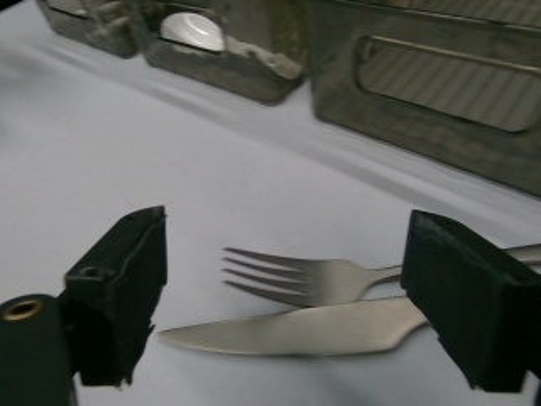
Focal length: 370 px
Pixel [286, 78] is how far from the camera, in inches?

Approximately 9.7 in.

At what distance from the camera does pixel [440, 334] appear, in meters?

Approximately 0.087 m.

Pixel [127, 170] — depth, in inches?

It's roughly 9.2 in from the lens.

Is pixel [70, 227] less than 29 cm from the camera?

Yep

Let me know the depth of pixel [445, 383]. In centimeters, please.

13.6 cm or so.

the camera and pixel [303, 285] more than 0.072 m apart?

Yep

